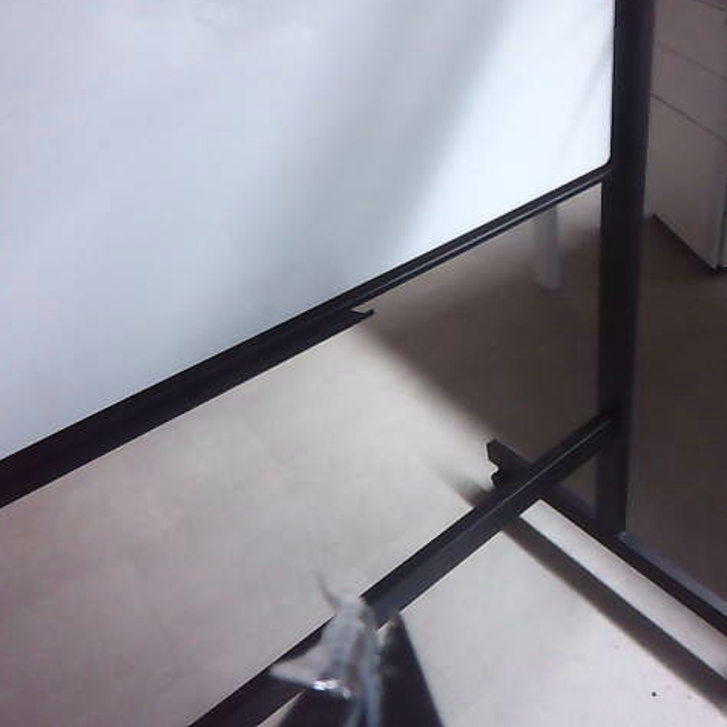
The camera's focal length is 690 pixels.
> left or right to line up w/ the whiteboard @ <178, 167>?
left
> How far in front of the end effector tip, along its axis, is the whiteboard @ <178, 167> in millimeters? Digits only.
362
